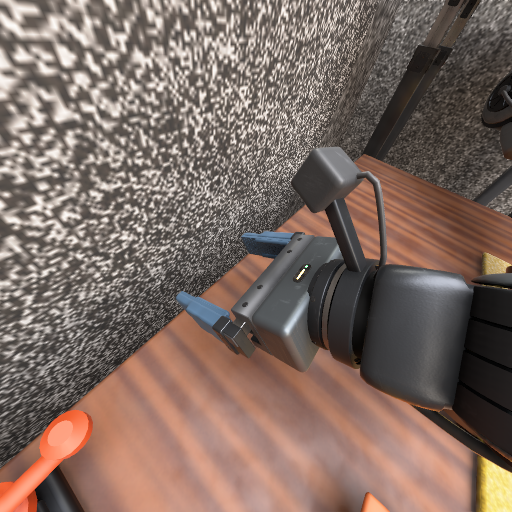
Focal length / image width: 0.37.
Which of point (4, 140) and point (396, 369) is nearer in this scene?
point (396, 369)

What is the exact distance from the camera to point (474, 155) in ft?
3.329

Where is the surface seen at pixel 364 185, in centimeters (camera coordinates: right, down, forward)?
(28.6, -18.6, 55.3)

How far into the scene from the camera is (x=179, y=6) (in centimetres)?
21.7

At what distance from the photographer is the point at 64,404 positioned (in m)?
0.436

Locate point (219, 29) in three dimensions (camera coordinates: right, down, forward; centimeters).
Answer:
(-4.5, -28.2, 26.1)

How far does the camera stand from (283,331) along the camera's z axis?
0.120m

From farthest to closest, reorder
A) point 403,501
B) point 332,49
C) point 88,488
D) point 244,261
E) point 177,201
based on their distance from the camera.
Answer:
point 332,49
point 177,201
point 244,261
point 403,501
point 88,488

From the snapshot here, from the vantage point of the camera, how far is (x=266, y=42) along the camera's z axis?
32.7cm

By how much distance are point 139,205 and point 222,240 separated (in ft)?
0.916

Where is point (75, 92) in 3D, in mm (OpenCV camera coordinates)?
(-166, -150, 193)

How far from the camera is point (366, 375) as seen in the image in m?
0.104

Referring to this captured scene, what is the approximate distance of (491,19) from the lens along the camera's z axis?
79.3 centimetres

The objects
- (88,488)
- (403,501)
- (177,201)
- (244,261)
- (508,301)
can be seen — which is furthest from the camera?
(177,201)

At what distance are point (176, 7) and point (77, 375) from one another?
1.966ft

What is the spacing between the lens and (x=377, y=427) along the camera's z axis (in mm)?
227

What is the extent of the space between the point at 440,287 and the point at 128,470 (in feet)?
0.898

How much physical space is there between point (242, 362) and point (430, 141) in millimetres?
1434

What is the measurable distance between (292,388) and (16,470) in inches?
9.84

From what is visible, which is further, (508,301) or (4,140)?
(4,140)

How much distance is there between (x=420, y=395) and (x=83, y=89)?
337mm

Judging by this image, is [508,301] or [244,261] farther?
[244,261]

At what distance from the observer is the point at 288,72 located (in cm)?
40.5
